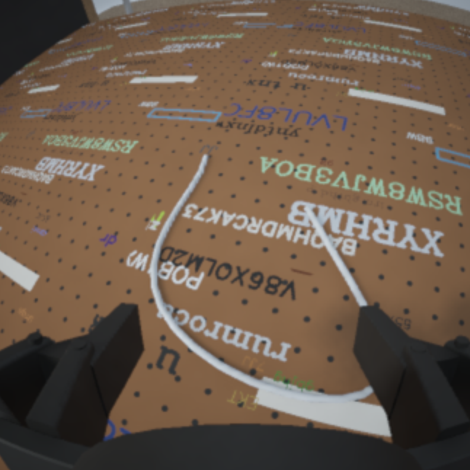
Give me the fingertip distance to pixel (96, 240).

18.5 centimeters

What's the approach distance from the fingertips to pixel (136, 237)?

13.2 centimeters

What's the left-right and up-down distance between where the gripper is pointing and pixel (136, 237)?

8.9 centimeters left, then 0.3 centimeters up

